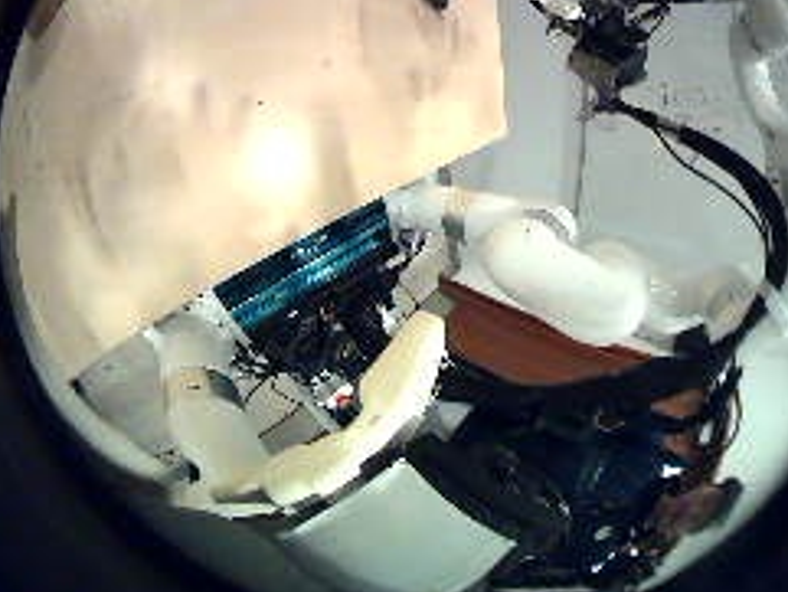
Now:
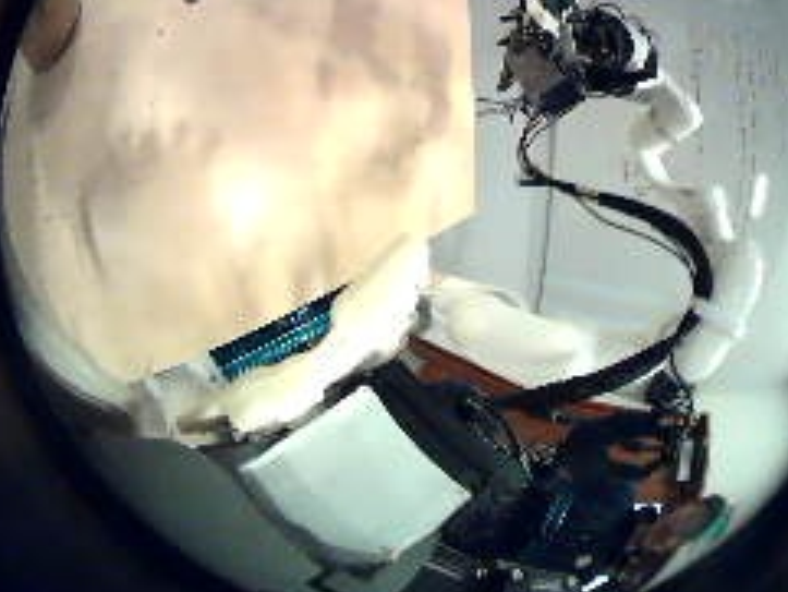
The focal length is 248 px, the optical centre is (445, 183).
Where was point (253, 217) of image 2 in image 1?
[255, 121]
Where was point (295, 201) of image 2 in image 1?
[304, 103]
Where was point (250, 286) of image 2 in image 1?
[254, 203]
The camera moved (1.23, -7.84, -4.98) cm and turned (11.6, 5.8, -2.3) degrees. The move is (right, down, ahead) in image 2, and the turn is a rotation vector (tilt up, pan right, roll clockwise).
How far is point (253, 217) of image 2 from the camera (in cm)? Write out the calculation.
In image 1: (255, 121)
Lens distortion: too large to triangulate
Estimated depth ≈ 27.3 cm
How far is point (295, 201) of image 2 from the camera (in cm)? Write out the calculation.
In image 1: (304, 103)
Lens distortion: too large to triangulate
Estimated depth ≈ 32.5 cm
